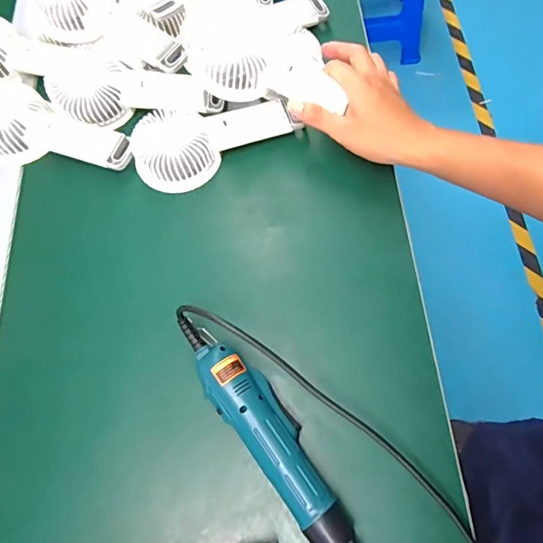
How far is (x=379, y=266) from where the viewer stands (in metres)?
0.442

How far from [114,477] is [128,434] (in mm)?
35

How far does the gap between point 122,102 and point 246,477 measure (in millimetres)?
396

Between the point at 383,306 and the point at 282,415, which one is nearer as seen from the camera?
the point at 282,415

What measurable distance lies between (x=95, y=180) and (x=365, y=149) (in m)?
0.278

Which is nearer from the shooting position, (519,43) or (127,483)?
(127,483)

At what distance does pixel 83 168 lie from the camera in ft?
1.623

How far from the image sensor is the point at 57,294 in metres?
0.446

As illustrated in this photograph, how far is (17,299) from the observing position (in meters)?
0.446

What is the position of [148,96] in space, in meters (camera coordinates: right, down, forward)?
(-0.130, -0.191, 0.502)

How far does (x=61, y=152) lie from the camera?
0.500 meters

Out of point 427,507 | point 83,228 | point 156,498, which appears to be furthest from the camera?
point 83,228

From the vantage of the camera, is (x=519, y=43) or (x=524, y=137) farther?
(x=519, y=43)

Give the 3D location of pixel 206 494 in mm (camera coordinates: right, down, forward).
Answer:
(-51, 184, 396)

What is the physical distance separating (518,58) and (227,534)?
6.087 feet

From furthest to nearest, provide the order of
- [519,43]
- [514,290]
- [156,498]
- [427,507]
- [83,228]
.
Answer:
[519,43], [514,290], [83,228], [156,498], [427,507]

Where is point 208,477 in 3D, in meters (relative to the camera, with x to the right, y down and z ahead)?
(-0.050, 0.173, 0.401)

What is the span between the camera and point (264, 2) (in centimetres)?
54.7

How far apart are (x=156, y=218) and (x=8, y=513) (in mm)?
276

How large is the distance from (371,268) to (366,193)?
8.3 centimetres

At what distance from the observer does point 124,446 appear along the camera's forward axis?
1.383 ft

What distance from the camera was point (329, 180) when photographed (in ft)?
1.567

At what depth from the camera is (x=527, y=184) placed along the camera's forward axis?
360 millimetres
